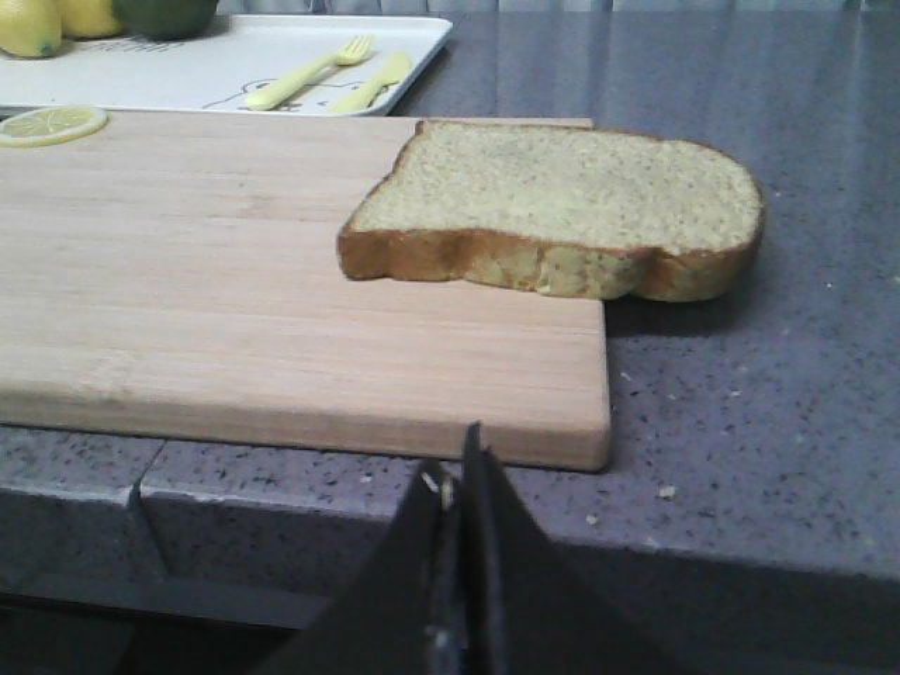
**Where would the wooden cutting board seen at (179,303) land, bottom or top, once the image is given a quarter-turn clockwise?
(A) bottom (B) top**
(B)

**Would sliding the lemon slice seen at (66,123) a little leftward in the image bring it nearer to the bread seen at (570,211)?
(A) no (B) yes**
(A)

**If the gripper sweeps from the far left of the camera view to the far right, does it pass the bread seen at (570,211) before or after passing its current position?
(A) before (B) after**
(B)

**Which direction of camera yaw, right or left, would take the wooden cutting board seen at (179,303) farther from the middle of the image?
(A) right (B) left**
(A)

